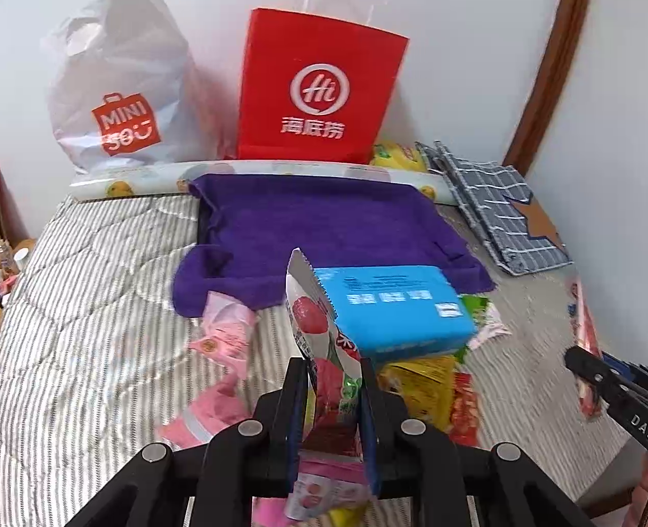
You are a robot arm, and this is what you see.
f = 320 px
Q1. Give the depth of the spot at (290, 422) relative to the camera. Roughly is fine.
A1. Around 7 cm

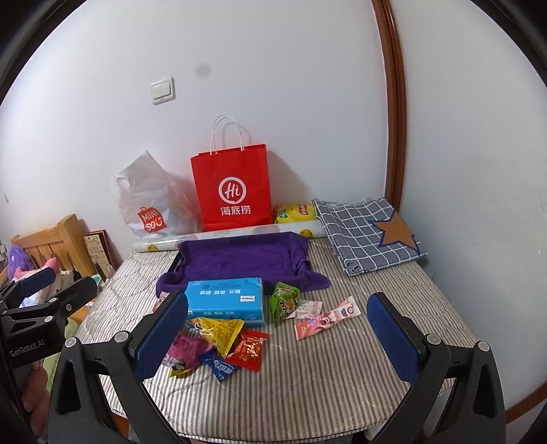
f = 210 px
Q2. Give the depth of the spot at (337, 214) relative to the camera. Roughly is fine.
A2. Around 64 cm

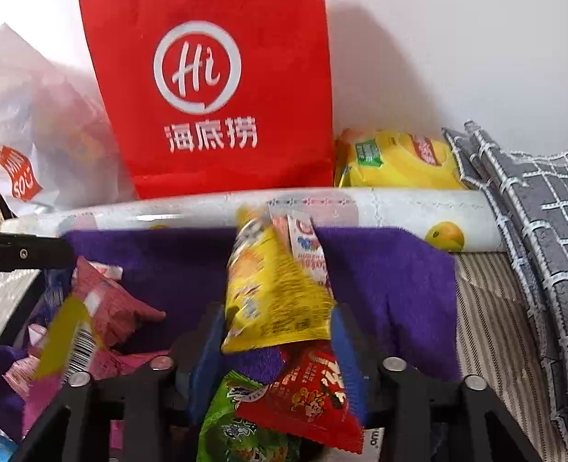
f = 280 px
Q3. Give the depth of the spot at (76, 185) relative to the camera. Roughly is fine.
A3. Around 27 cm

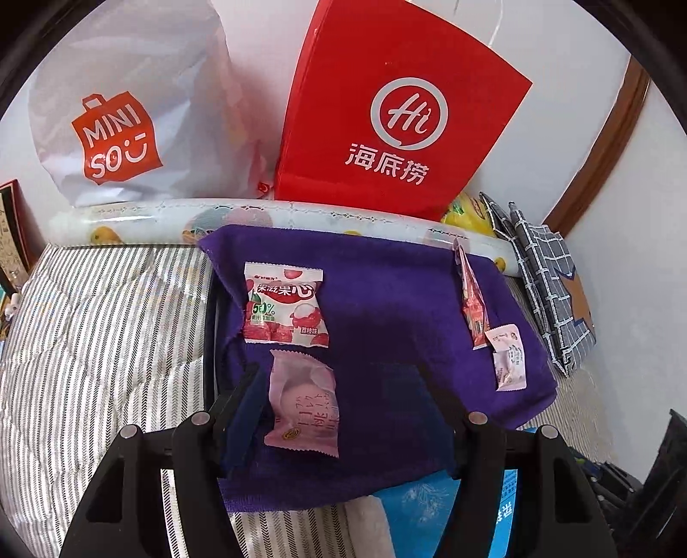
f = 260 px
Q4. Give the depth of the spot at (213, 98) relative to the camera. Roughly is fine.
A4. Around 15 cm

